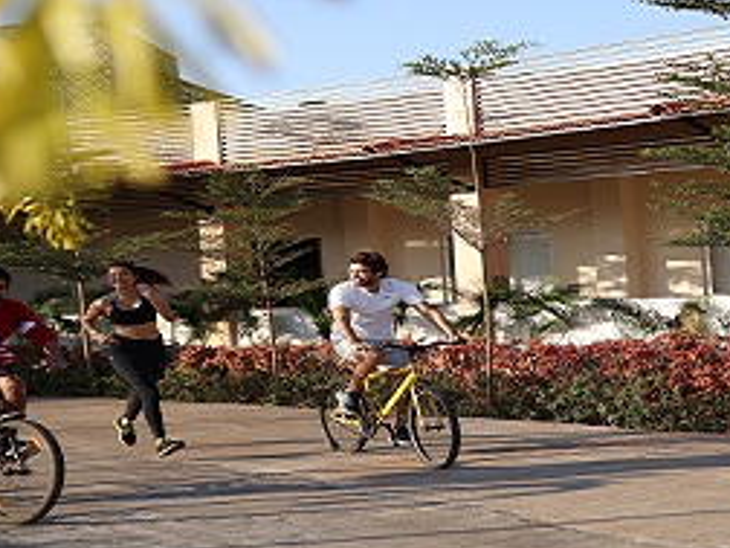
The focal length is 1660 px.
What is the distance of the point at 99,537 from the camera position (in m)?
9.24

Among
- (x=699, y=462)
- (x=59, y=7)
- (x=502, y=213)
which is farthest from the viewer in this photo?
(x=502, y=213)

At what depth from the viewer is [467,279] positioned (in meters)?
21.2

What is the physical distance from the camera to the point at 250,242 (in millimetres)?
20320

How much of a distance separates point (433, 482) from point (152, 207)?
557 inches

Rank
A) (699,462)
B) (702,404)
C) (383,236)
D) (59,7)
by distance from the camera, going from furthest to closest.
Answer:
(383,236) > (702,404) > (699,462) > (59,7)

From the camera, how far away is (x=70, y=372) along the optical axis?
74.8 ft

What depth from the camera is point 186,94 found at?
1183 mm

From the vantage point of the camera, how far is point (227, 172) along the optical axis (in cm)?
2000

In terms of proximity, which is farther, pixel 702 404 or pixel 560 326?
pixel 560 326

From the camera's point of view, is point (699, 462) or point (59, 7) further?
point (699, 462)

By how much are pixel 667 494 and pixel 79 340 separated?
1532 centimetres

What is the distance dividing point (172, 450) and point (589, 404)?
4.02m

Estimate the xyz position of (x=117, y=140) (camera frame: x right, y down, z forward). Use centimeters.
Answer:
(-17, -9, 118)

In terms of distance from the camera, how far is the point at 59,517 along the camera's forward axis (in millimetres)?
10043

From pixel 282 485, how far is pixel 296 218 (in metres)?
16.7

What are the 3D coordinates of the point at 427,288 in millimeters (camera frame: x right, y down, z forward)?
(890, 207, 23728)

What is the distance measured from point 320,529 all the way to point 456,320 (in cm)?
1179

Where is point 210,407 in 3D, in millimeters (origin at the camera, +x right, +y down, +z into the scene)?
(-1680, 1453, 18382)

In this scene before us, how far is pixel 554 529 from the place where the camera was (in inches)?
348

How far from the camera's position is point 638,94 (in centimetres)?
1963

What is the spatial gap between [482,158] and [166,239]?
4164 mm

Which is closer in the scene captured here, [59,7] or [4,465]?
[59,7]
